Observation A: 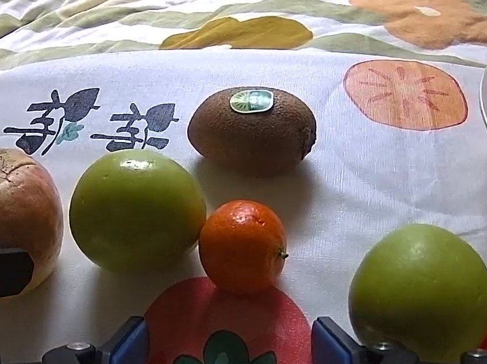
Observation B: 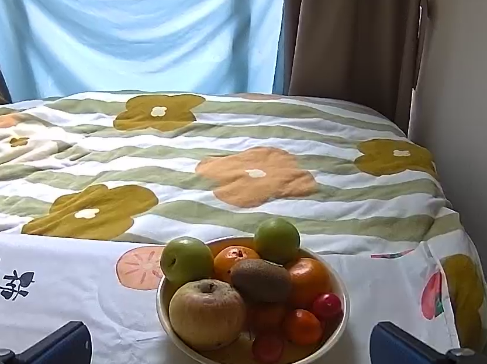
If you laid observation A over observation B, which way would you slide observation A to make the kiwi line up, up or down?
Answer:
Down.
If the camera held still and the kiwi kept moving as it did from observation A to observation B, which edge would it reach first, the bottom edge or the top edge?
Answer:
The bottom edge.
